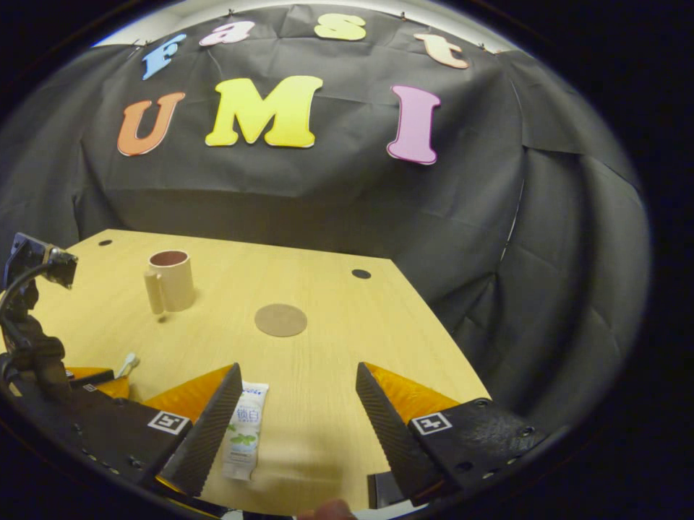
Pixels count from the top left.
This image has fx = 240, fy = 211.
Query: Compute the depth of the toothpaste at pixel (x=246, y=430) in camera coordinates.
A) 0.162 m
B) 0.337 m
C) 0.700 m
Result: A) 0.162 m
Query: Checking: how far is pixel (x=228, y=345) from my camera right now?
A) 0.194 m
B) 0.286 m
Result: B) 0.286 m
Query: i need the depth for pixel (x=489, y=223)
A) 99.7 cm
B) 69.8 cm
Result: B) 69.8 cm
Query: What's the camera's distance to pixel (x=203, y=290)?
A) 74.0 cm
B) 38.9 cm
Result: B) 38.9 cm
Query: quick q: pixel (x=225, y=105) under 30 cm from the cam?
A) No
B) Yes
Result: A) No
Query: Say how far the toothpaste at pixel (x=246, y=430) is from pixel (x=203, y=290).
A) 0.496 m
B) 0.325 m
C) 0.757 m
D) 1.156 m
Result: B) 0.325 m
